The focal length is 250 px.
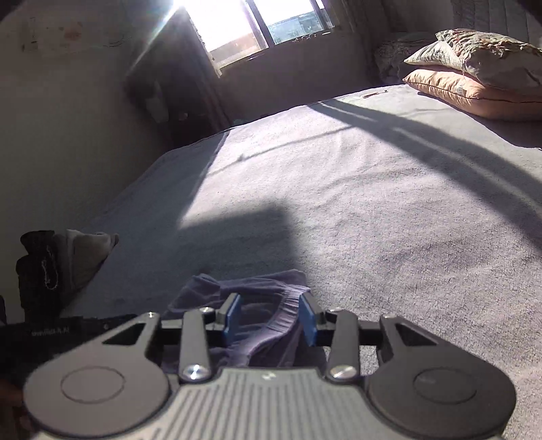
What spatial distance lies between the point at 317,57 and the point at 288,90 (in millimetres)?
430

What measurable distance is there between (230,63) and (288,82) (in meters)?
0.628

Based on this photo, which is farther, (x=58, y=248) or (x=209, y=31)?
(x=209, y=31)

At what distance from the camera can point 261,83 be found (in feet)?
6.758

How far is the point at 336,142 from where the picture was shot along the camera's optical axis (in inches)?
23.18

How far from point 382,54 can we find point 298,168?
1754mm

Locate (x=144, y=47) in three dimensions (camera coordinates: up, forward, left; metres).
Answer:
(1.899, 1.755, 1.249)

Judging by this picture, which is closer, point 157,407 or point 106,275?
point 157,407

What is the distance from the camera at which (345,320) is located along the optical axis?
0.085 m

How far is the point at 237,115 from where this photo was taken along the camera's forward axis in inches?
89.48

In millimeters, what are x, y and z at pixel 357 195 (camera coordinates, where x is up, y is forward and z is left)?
(64, 366, -133)

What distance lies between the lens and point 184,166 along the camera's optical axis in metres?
1.086

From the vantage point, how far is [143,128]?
6.700ft

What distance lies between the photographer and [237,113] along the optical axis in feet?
7.426

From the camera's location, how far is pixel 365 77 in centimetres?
181.6

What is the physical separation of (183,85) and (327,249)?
7.901 feet

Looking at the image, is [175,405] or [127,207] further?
[127,207]
